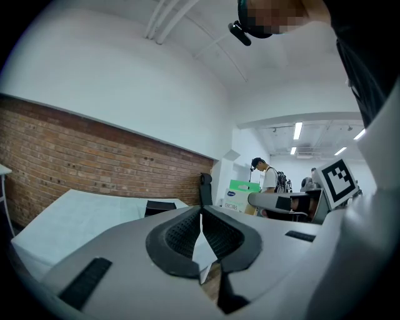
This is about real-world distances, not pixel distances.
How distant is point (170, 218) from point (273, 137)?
15.809 feet

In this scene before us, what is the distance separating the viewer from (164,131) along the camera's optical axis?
3.121 ft

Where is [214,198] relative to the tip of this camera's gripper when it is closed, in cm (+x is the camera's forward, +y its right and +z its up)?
(140.8, 22.3, -61.6)

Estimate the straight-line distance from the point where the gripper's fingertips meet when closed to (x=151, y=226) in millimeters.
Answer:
68

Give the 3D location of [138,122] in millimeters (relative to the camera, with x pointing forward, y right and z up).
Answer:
(764, -582, 346)

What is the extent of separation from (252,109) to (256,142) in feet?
7.027

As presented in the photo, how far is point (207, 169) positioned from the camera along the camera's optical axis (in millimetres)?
1633

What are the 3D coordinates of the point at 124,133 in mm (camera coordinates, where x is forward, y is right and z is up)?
(783, -760, 269)

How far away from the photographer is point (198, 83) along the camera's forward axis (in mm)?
1250

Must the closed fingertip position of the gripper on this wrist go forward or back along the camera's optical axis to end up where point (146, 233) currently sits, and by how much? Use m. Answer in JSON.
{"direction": "back", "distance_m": 0.058}

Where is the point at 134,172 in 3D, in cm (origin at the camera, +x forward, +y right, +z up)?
(86.5, -68.3, -13.2)

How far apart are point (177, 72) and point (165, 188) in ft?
5.061

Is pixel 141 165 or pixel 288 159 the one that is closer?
pixel 141 165

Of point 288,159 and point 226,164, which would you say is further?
point 288,159

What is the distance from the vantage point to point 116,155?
74.1cm

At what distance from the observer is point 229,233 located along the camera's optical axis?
6.3 cm

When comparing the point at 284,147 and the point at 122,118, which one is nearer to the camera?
the point at 122,118

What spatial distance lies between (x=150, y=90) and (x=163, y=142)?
59.1 cm

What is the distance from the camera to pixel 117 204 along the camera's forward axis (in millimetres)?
588

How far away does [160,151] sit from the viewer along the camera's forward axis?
3.474 ft

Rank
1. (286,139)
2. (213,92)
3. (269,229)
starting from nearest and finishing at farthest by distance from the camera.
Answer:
1. (269,229)
2. (213,92)
3. (286,139)

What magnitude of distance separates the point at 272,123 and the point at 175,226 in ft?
6.153

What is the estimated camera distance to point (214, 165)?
1.679 m

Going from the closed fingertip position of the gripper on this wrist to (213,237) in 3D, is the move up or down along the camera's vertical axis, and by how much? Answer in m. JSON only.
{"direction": "down", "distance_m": 0.026}

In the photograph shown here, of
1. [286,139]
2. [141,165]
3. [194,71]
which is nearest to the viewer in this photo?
[141,165]

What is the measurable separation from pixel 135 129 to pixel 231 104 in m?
1.847

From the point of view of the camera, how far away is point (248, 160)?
104.39 inches
